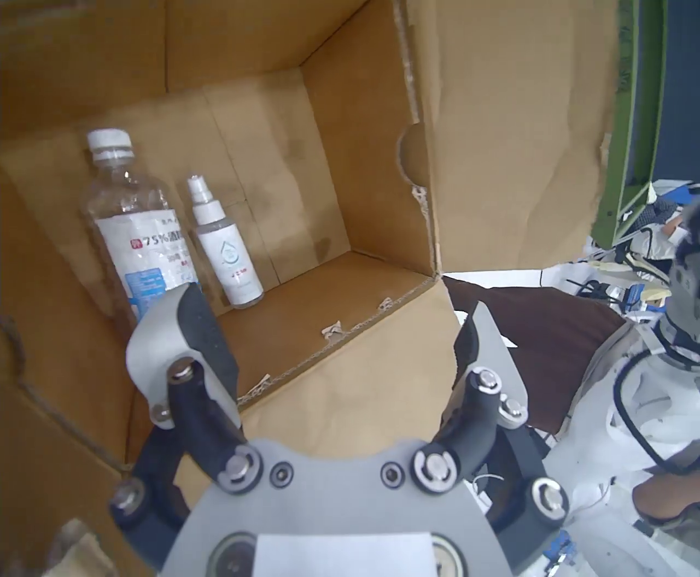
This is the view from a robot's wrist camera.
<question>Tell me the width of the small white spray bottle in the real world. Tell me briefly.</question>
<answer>Roughly 3.9 cm.</answer>
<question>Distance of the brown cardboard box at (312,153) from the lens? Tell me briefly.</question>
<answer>I'd say 31.9 cm.</answer>
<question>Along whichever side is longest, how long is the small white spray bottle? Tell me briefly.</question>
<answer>Around 14.3 cm long.</answer>
